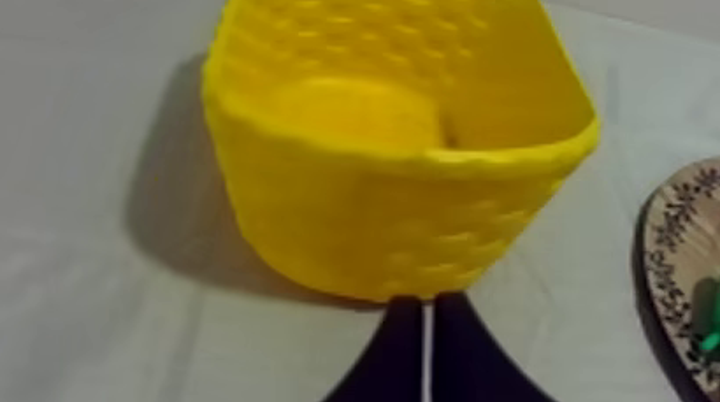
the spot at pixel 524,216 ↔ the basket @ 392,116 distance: 17.9 cm.
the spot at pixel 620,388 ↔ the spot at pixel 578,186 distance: 16.5 cm.
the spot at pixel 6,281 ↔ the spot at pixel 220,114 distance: 15.7 cm.
